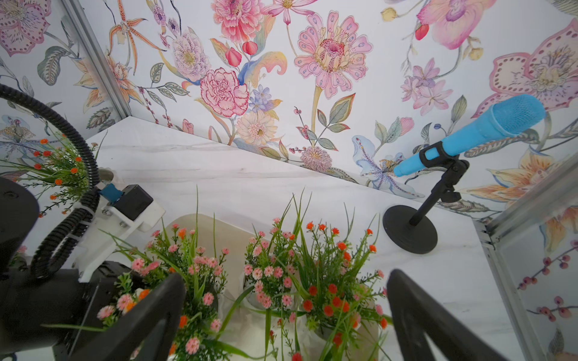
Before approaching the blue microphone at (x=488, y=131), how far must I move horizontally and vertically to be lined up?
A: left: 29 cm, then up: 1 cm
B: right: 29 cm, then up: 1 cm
B: right: 29 cm, then up: 1 cm
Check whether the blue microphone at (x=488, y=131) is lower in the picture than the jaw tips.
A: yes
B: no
B: no
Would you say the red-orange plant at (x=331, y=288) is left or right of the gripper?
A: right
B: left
A: right
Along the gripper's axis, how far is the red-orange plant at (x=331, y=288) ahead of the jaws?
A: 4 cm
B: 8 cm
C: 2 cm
B: 8 cm
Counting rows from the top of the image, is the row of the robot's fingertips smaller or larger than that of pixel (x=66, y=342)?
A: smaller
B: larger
A: smaller
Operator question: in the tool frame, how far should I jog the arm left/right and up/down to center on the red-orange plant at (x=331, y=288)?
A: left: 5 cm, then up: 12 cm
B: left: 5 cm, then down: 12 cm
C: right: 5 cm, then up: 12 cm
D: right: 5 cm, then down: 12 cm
D: right: 5 cm, then down: 12 cm
